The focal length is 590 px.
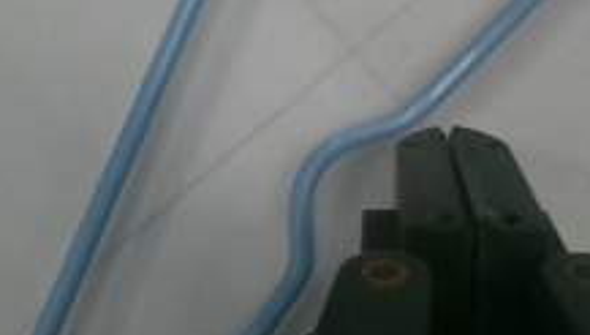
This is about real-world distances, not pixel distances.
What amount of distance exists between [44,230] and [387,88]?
0.077 metres

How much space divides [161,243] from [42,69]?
0.047 meters

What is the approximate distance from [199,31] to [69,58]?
2.9cm

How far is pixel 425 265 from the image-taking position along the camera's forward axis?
2.76 inches

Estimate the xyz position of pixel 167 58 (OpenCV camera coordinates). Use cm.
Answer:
(-2.7, -2.3, 13.2)

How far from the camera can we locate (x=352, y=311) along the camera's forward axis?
6.4 centimetres

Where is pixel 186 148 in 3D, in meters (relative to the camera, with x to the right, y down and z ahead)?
(-0.022, -0.004, 0.129)

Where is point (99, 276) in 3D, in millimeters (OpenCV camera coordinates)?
(-39, 22, 129)

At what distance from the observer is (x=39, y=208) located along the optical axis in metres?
0.133

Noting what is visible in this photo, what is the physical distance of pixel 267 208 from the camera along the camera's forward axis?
0.125 m

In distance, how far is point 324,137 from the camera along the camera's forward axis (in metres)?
0.125

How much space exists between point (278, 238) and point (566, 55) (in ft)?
0.237

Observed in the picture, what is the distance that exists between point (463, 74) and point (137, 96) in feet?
0.228

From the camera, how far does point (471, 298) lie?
7.3 centimetres

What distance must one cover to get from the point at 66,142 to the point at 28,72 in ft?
0.060

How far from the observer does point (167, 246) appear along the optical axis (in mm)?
127

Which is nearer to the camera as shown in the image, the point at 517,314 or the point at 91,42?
the point at 517,314

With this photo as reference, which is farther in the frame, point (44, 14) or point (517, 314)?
point (44, 14)

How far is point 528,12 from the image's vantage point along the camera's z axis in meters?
0.121

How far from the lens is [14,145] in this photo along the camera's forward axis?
136 mm

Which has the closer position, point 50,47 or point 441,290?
point 441,290
